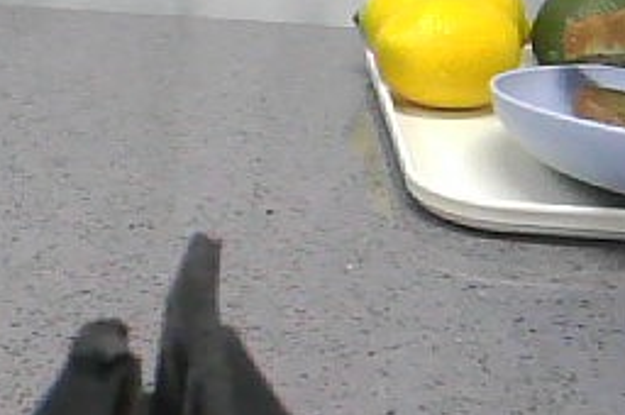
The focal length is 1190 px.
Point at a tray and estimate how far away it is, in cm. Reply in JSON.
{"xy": [469, 172], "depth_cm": 51.5}
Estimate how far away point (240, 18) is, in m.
0.795
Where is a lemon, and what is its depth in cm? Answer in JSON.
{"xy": [447, 45], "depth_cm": 57.3}
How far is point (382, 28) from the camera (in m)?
0.605
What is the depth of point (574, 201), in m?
0.481
